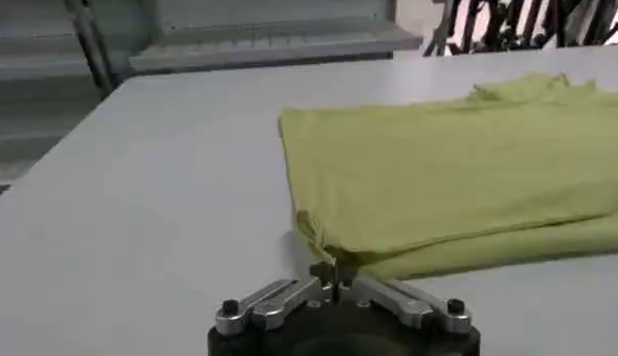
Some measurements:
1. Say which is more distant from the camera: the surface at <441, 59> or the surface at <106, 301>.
the surface at <441, 59>
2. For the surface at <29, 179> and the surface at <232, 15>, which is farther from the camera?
the surface at <232, 15>
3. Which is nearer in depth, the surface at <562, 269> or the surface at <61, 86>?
the surface at <562, 269>
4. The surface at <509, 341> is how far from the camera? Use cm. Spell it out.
eighteen centimetres
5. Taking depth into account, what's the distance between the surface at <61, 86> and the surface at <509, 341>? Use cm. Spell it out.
one hundred sixty-five centimetres
